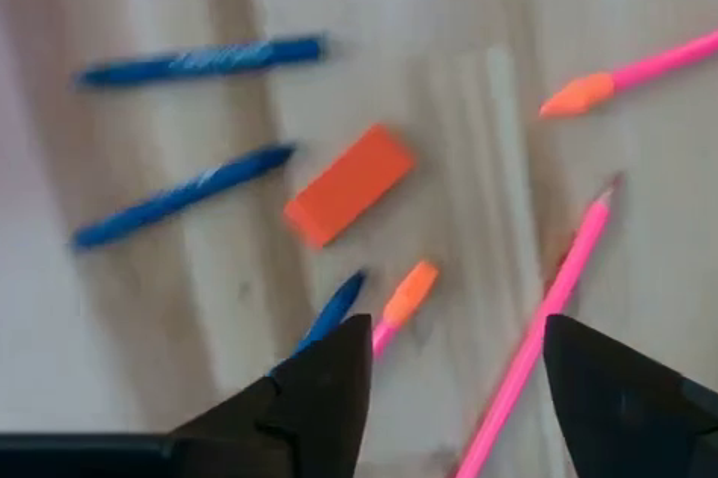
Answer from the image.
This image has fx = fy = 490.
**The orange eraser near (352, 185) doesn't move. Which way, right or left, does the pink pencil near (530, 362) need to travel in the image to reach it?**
left

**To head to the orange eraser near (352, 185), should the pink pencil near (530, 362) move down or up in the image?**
up

